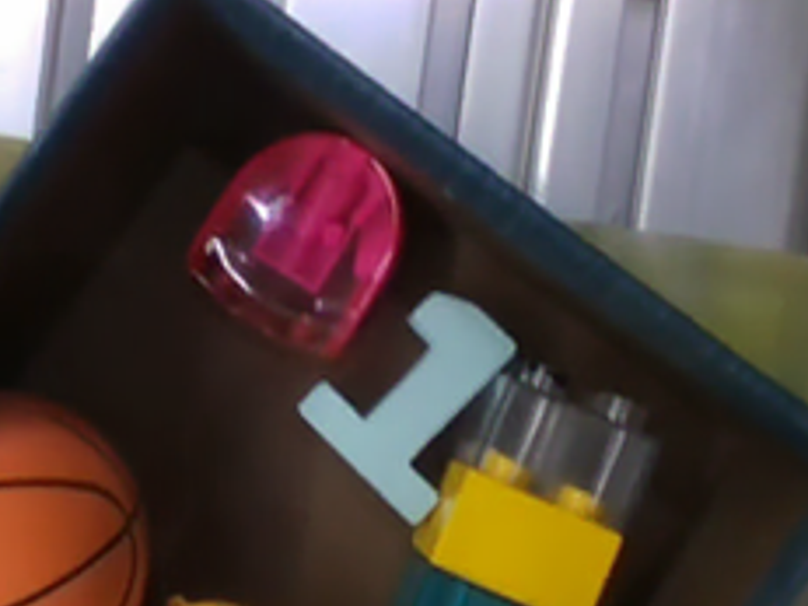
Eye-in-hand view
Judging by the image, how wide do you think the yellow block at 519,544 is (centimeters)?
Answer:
1.9 centimeters
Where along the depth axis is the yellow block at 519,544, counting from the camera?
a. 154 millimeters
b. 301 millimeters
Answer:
b.
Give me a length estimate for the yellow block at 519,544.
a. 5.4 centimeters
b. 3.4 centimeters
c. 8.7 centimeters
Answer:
b.
